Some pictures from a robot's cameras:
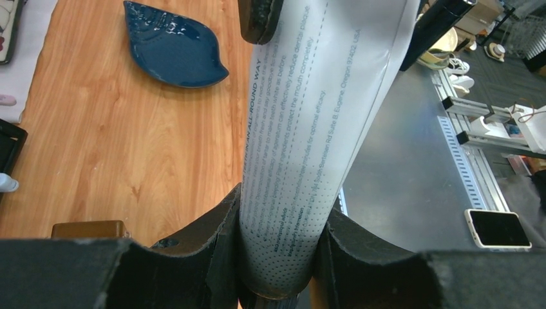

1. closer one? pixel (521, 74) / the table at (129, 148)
table at (129, 148)
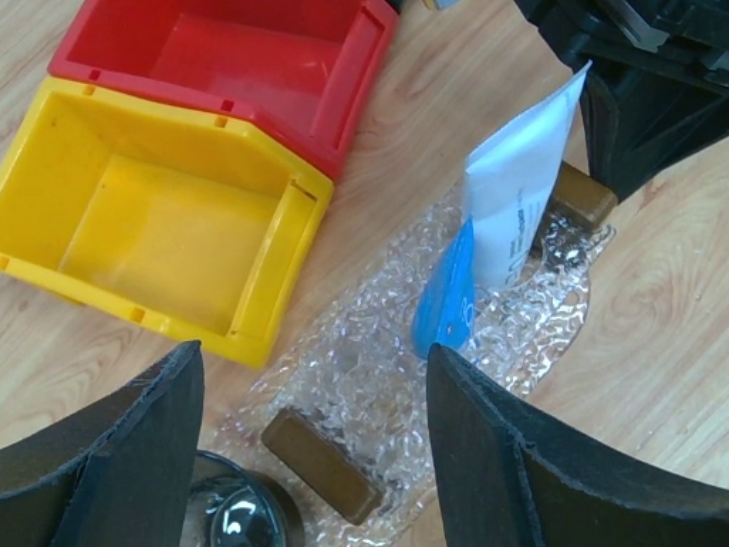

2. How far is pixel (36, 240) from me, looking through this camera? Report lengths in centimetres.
37.3
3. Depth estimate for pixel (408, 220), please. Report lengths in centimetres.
38.5
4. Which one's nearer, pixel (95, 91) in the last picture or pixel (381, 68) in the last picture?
pixel (95, 91) in the last picture
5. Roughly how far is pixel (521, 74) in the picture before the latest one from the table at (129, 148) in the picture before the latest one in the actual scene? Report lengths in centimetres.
351.6
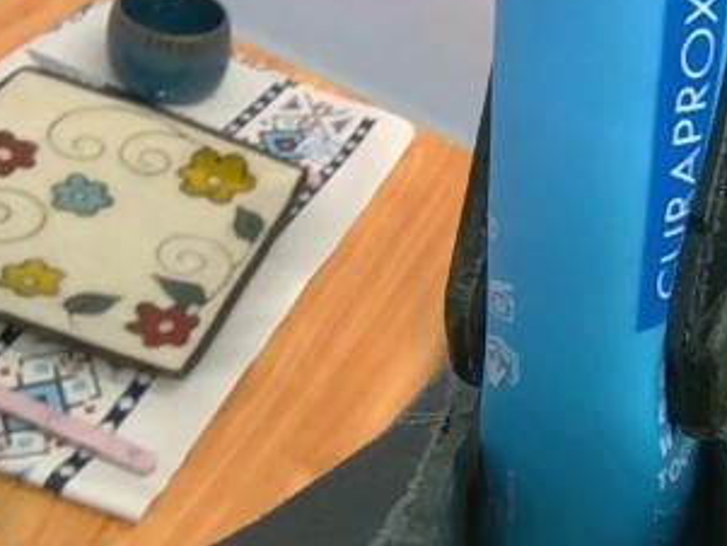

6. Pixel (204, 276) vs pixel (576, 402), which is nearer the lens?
pixel (576, 402)
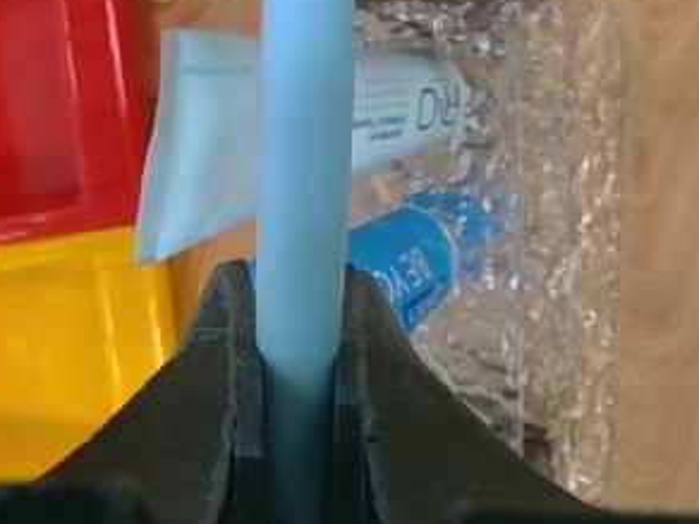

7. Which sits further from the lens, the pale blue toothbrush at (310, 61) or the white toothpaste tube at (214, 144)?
white toothpaste tube
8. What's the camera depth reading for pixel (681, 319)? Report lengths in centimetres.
35.6
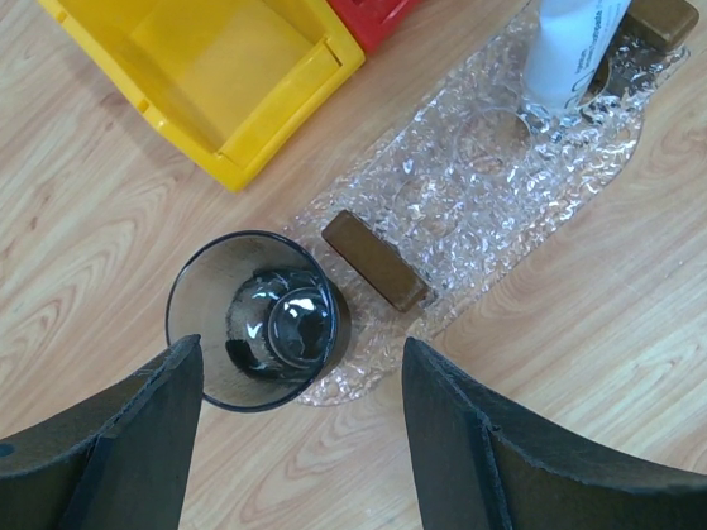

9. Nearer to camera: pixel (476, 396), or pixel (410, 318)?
pixel (476, 396)
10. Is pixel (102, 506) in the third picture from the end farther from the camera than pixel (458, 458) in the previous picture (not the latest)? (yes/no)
Yes.
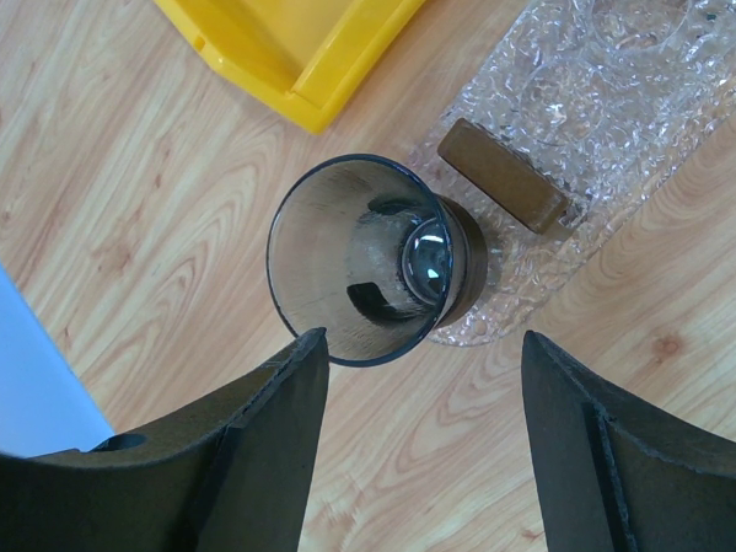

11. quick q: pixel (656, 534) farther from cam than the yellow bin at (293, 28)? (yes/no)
No.
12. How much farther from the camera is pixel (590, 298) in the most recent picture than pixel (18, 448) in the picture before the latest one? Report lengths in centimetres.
20.3
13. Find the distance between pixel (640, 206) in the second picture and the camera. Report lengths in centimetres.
37.0
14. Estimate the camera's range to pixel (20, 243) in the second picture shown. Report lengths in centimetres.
36.0
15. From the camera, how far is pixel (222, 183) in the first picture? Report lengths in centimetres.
42.9
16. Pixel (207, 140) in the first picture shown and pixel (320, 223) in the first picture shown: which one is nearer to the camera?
pixel (320, 223) in the first picture shown
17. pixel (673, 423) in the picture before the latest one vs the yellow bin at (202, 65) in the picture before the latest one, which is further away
yellow bin at (202, 65) in the picture before the latest one
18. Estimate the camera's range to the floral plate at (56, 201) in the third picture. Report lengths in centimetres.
71.6
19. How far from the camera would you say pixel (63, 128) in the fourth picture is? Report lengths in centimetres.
45.1
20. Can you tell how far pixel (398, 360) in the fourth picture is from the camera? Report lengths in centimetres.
10.7
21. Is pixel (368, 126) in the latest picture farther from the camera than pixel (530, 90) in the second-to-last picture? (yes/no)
Yes.
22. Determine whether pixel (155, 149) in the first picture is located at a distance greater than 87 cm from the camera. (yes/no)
No.
